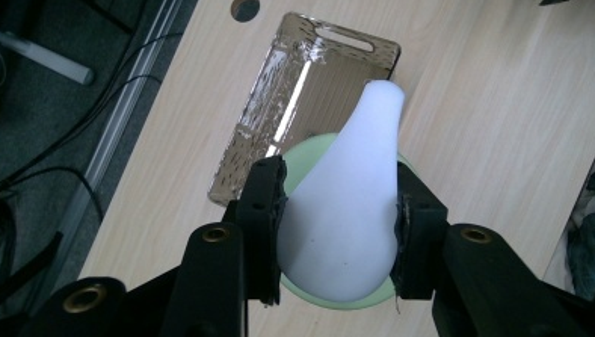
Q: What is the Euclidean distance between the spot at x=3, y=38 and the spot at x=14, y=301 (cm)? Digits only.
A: 107
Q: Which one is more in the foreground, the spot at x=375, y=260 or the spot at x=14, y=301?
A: spot at x=375, y=260
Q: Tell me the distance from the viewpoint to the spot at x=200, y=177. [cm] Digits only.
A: 50
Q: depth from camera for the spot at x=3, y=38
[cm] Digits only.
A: 132
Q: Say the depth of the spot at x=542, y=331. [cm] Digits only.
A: 5
